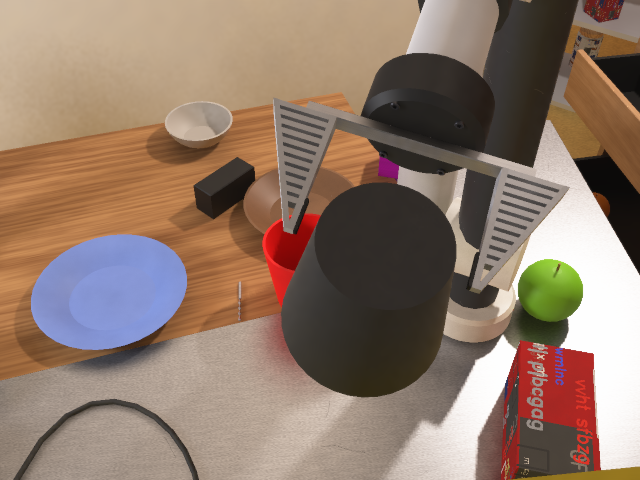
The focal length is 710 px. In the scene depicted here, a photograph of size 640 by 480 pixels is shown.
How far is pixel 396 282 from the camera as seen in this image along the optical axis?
29.5 cm

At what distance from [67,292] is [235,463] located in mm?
283

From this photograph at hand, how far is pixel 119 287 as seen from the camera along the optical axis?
79.3cm

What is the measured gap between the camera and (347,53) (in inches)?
52.12

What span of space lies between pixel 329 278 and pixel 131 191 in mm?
671

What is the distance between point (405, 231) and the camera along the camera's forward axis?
1.006 feet

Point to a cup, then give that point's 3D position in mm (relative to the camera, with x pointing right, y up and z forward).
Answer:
(371, 291), at (21, -21, 293)

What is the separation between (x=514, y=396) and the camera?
64.2cm

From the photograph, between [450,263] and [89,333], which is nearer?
[450,263]

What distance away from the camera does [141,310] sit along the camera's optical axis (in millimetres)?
770

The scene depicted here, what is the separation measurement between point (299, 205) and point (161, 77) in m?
1.040

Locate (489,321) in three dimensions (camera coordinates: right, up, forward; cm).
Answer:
(17.3, -8.3, 72.8)

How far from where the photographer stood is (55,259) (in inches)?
31.59

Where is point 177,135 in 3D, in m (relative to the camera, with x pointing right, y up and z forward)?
(-0.197, 0.144, 0.983)

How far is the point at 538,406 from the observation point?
61.3 cm

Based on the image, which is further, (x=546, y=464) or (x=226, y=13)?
(x=226, y=13)

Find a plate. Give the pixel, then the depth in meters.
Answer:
(108, 292), 0.788 meters

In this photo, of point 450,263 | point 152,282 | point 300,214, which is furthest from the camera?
point 152,282

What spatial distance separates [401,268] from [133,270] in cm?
57.0
